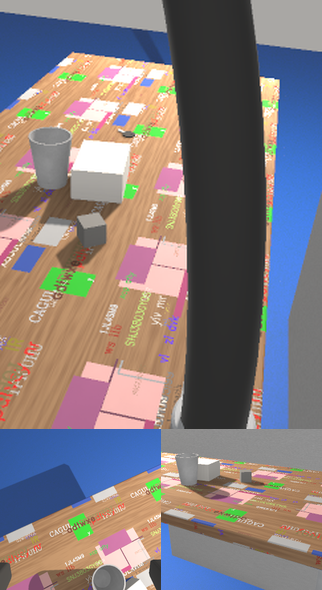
* **depth of the cup located at <108, 578>:** 48 cm
* **the spot at <51, 513> depth:** 144 cm
* **sensor-to-spot at <58, 495> distance:** 149 cm
* **depth to the spot at <8, 445>:** 160 cm
* **est. distance the spot at <36, 481> to the cup located at <108, 578>:** 120 cm
